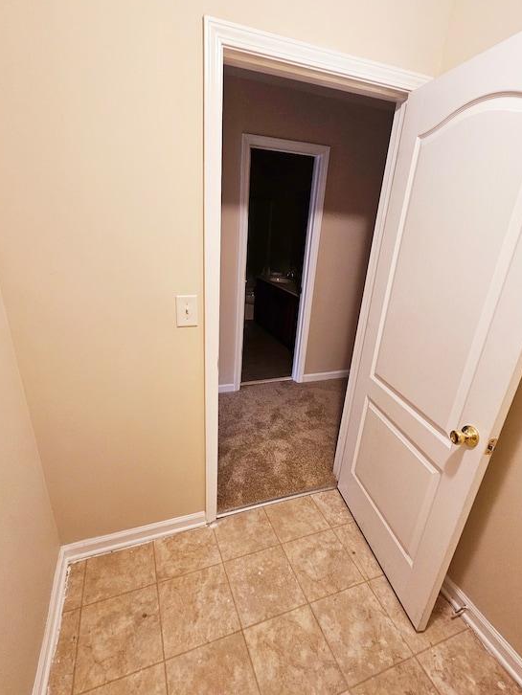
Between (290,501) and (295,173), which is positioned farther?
(295,173)

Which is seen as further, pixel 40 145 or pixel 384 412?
pixel 384 412

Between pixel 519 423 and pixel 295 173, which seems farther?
pixel 295 173

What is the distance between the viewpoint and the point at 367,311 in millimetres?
1564

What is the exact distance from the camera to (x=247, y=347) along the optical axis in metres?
4.07

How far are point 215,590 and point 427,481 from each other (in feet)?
3.34

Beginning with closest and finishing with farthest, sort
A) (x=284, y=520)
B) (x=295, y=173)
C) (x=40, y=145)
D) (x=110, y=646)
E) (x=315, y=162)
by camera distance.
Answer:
(x=40, y=145), (x=110, y=646), (x=284, y=520), (x=315, y=162), (x=295, y=173)

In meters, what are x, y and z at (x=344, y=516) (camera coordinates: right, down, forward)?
(0.47, 0.96, 1.74)

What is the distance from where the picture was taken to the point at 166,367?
1.33 meters

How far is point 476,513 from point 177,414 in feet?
4.29

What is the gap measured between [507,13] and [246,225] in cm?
176

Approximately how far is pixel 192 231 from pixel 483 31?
1.26m

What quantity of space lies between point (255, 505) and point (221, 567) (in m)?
0.38

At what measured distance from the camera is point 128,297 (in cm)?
119

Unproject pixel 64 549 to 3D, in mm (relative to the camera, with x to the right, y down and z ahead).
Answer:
(-894, 928, 1422)

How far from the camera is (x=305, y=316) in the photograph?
9.90ft

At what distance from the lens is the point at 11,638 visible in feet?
2.88

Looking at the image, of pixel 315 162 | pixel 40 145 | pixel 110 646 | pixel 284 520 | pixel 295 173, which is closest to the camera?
pixel 40 145

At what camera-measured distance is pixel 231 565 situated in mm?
1455

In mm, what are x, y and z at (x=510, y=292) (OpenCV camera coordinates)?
(701, -152, 874)

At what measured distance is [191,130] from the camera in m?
1.09

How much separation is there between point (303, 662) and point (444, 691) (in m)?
0.50

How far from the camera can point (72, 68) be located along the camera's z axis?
940 millimetres
